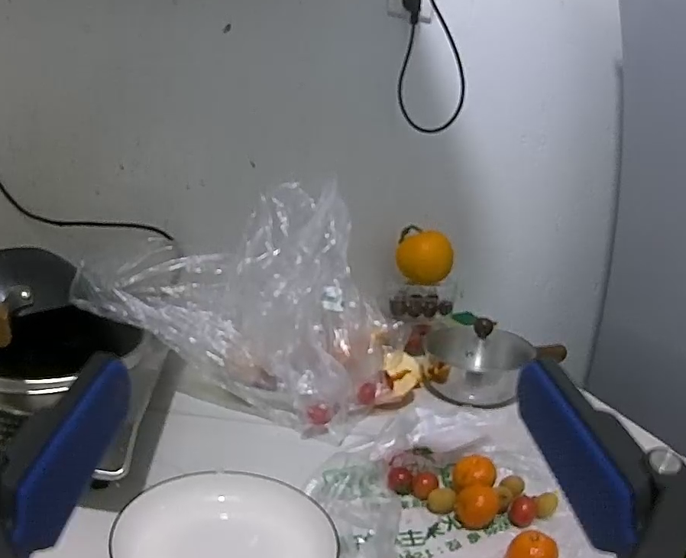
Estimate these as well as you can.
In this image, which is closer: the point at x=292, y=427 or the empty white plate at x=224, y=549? empty white plate at x=224, y=549
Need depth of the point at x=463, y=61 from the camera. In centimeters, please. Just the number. 81.1
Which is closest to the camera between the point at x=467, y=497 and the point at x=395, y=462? point at x=467, y=497
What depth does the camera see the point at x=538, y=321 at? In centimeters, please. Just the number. 100.0
